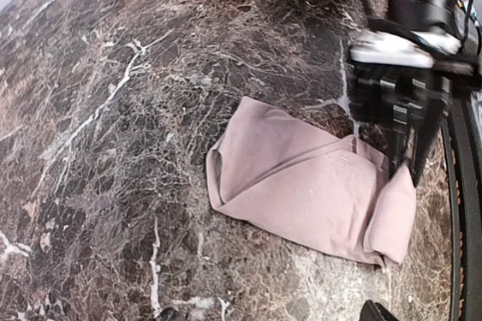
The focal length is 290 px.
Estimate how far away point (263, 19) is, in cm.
32.2
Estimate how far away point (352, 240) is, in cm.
20.6
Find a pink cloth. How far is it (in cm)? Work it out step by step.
Position in the image: (317, 188)
Edges: (211, 148), (413, 221)
Apparent size = √((413 - 211)² + (221 - 148)²) = 215 px
Real size ≈ 16.6 cm
Distance from the camera = focal length × real size / apparent size = 290 × 16.6 / 215 = 22.4 cm
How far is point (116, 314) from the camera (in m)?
0.17
